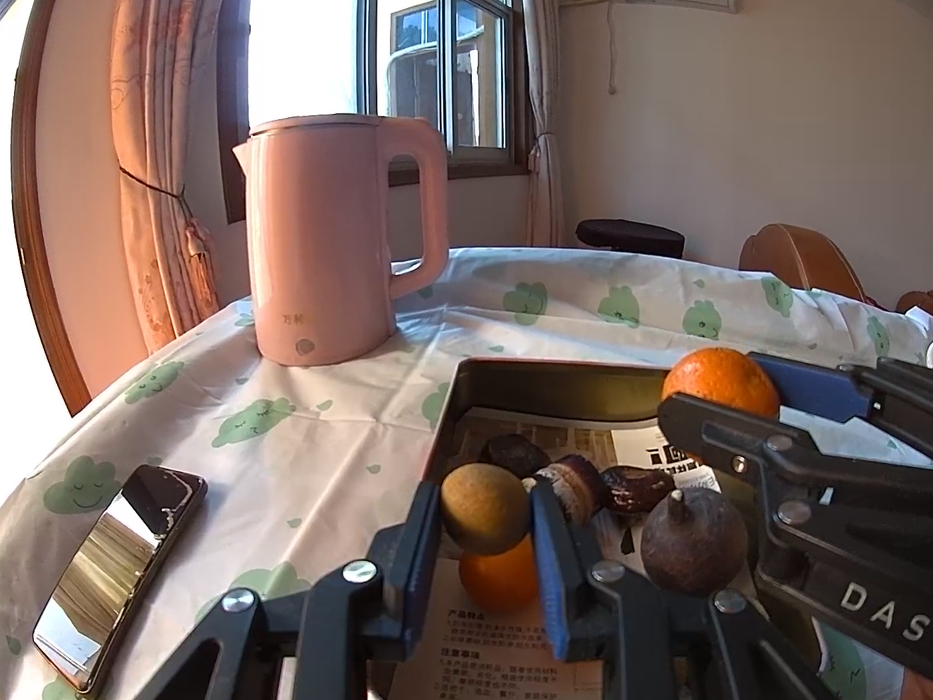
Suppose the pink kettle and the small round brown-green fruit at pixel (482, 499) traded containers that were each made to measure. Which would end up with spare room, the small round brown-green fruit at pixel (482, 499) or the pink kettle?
the small round brown-green fruit

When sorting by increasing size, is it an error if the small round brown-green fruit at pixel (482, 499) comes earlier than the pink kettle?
no

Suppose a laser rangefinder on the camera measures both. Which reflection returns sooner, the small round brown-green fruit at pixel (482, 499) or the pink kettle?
the small round brown-green fruit

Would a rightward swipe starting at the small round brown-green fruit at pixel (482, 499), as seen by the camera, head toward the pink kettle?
no

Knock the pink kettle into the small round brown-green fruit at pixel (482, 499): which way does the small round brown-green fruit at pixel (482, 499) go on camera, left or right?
right

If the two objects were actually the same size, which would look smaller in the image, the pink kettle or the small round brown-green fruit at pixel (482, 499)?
the pink kettle

